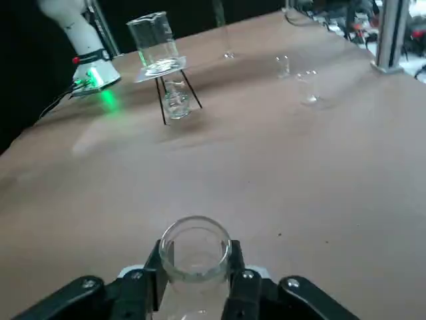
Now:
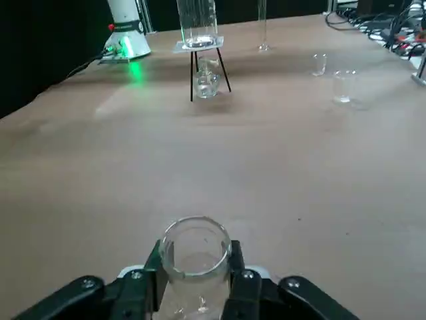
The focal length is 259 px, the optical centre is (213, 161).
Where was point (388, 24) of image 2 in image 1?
[343, 12]
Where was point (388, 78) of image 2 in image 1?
[349, 70]
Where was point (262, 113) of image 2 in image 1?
[234, 126]
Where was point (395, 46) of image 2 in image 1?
[352, 35]
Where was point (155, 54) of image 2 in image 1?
[125, 78]
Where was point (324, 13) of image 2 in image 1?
[283, 9]
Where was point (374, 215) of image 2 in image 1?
[349, 217]
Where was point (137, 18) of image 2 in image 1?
[100, 47]
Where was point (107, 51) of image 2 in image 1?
[76, 84]
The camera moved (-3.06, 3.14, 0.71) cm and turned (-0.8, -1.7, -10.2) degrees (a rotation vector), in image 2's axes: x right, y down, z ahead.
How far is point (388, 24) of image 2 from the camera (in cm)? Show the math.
Match in image 1: (343, 12)
Lens distortion: small
Corrected for the turn = (343, 12) rotated by (0.8, 1.7, 10.2) degrees = (379, 31)
Shift in x = 379 − 388 = -9 px, too small to triangulate
Estimated depth ≈ 106.3 cm
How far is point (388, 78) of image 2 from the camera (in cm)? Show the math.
Match in image 1: (349, 70)
Lens distortion: small
Corrected for the turn = (349, 70) rotated by (0.8, 1.7, 10.2) degrees = (374, 91)
Shift in x = 374 − 388 = -14 px
Pixels from centre = 374 − 213 = 161 px
Depth = (focal length × move right − pixels from centre × move ahead) ÷ shift = (259 × (-3.06) − 161 × 0.71) ÷ (-14) = (-792.54 − 114.31) ÷ (-14) = -906.85 ÷ (-14) = 64.8 cm
